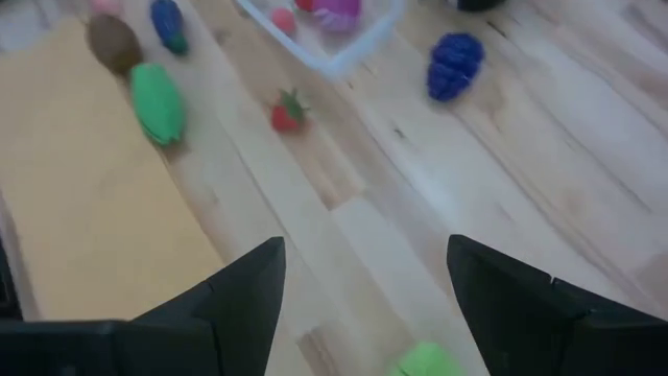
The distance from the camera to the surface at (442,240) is 304 mm.
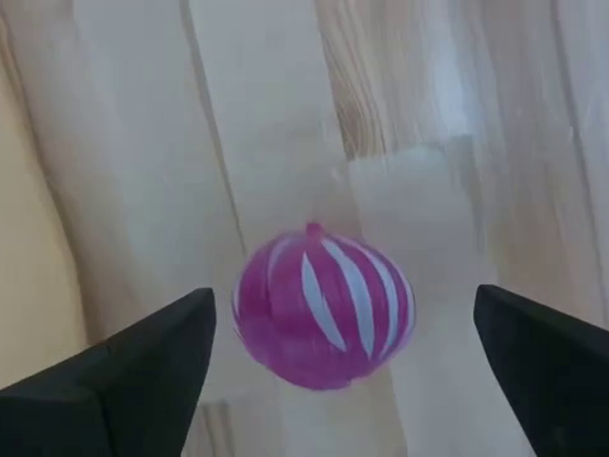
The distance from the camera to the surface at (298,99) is 148 mm.
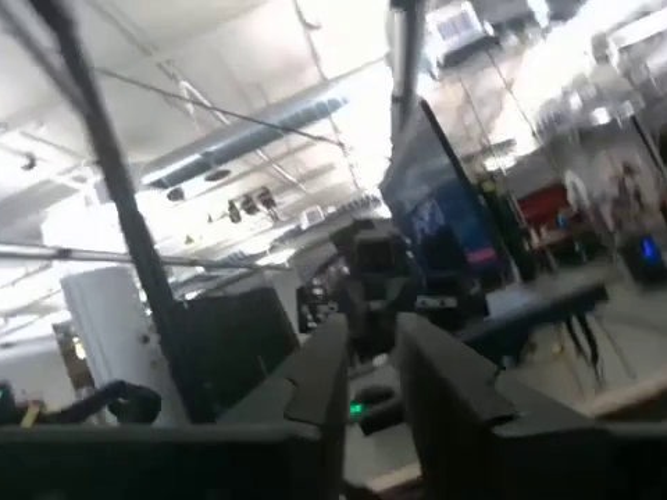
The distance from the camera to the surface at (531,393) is 66 mm.
